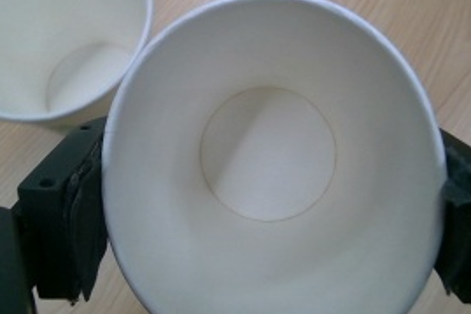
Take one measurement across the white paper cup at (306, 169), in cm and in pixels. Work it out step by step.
Physical size ≈ 7.2 cm
Endpoints: (104, 169), (443, 169)
Apparent size = 443 − 104 = 339 px
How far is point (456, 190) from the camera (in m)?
0.076
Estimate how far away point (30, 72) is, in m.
0.179
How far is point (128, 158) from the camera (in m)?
0.088
